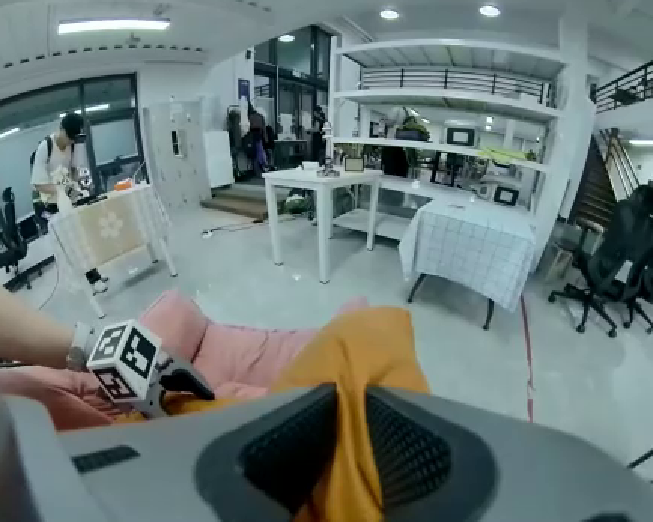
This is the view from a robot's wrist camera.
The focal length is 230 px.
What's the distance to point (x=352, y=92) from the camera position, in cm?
172 cm
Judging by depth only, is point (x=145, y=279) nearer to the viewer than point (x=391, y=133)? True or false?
true
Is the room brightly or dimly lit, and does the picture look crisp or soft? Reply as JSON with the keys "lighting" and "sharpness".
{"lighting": "bright", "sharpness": "soft"}
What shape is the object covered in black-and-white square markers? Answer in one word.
Cube
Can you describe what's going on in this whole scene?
A gripper holds orange-yellow fabric in the foreground, beside pink fabric and a second gripper carrying a cube with black-and-white markers. Behind them is a bright, white room with tables, shelving, office chairs and a staircase. On the left, a person in a cap stands at a cloth-covered table.
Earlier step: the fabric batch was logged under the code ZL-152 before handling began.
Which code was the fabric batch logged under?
It was ZL-152.
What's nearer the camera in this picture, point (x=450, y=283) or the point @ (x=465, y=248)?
the point @ (x=465, y=248)
